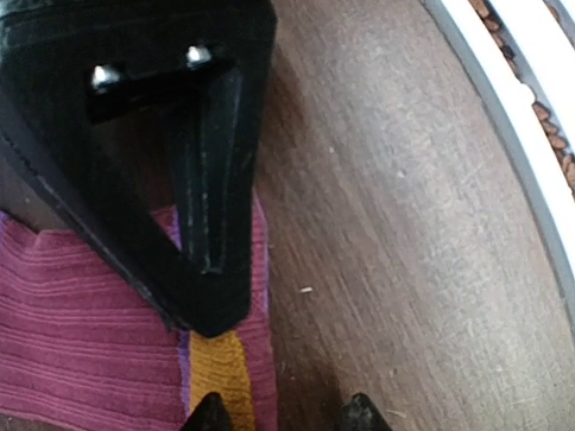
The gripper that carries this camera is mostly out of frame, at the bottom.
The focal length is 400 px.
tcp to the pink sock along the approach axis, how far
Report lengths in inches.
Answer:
1.3 inches
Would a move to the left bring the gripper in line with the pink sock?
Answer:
Yes
